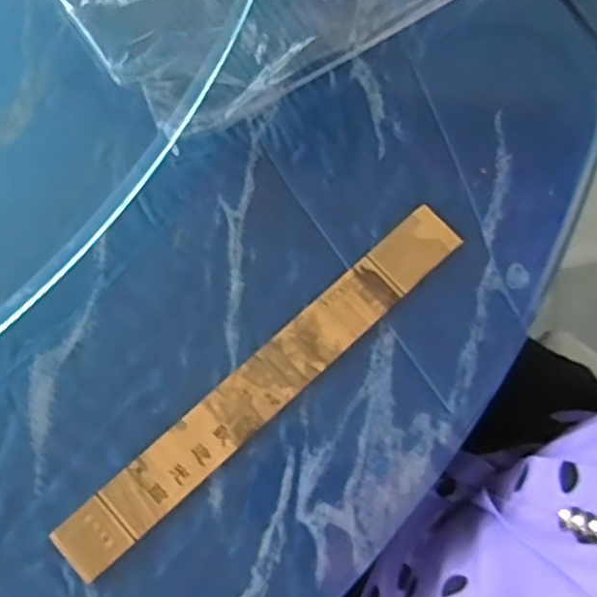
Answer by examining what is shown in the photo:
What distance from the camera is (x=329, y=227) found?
0.412m

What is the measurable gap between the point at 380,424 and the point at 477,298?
3.52 inches

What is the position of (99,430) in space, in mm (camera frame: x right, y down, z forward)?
(-103, 68, 377)

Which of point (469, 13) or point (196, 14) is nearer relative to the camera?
point (196, 14)

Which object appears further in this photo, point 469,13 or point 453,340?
point 469,13

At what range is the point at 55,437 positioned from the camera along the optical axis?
0.375m

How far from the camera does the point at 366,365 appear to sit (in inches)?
15.55

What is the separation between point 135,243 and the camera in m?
0.404

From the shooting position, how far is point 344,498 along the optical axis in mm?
377

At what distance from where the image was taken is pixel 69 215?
397 millimetres

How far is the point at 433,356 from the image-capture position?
39.8cm

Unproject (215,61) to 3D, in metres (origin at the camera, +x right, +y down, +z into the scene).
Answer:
(-0.048, -0.138, 0.423)

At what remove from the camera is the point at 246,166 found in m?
0.418

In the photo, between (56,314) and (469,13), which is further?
(469,13)

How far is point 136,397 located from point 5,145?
16.0cm

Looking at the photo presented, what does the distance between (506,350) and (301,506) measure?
0.141 m

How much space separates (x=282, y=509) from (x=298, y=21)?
287 millimetres

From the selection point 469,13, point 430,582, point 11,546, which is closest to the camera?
point 11,546

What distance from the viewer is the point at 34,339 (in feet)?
1.270

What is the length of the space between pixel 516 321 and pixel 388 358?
76 mm

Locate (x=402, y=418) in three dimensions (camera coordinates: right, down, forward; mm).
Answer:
(56, 64, 389)

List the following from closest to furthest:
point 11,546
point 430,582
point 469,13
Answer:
1. point 11,546
2. point 430,582
3. point 469,13

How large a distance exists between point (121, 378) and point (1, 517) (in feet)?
0.291
